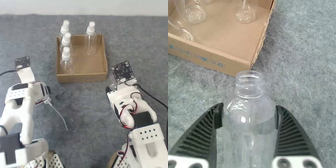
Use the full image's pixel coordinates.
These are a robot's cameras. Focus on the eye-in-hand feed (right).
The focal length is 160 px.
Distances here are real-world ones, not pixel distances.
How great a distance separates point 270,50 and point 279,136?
0.22 metres

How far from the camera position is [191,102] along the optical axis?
23.0 centimetres

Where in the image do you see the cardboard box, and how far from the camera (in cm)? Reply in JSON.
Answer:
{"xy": [202, 57], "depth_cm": 22.3}

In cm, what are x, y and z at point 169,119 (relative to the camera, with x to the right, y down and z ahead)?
(-11.3, 4.9, 21.5)

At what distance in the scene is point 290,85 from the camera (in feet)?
0.89

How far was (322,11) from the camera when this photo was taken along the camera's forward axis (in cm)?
36.3

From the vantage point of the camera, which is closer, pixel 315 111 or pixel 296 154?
pixel 296 154

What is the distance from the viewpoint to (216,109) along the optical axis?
0.13m

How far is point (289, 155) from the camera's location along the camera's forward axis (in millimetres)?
83

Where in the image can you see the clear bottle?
[248,129]

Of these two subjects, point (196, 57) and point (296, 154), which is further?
point (196, 57)

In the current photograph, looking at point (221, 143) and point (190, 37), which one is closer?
point (221, 143)

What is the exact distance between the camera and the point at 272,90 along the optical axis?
26.2 cm

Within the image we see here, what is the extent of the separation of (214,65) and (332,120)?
20.6cm

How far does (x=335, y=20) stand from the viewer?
0.36 metres

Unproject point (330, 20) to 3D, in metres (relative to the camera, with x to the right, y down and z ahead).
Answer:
(0.176, -0.141, 0.354)

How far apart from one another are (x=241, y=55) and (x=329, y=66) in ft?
0.54

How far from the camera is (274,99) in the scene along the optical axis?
25.6 centimetres

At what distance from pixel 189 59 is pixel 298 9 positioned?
0.26 m
